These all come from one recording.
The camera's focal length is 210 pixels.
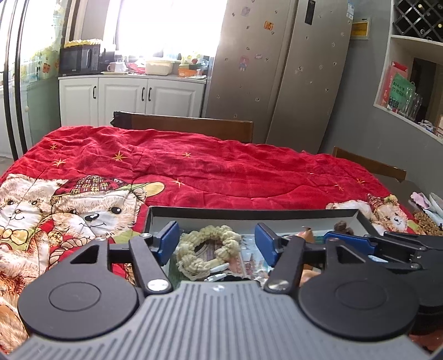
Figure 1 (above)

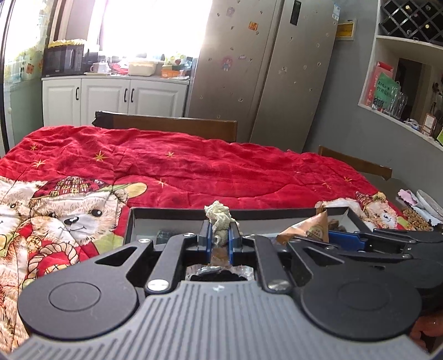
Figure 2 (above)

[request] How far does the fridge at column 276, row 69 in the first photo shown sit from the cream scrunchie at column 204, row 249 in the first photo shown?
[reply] around 1259 mm
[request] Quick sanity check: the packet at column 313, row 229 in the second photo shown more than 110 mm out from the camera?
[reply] yes
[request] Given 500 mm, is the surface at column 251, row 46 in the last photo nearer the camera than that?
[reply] no
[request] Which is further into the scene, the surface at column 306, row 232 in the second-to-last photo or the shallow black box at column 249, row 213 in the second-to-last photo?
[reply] the shallow black box at column 249, row 213 in the second-to-last photo
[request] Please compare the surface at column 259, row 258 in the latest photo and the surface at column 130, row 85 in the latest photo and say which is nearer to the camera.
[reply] the surface at column 259, row 258 in the latest photo
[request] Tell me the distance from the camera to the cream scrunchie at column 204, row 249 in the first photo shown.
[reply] around 216 mm
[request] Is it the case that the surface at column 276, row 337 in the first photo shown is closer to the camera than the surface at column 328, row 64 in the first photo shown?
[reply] yes
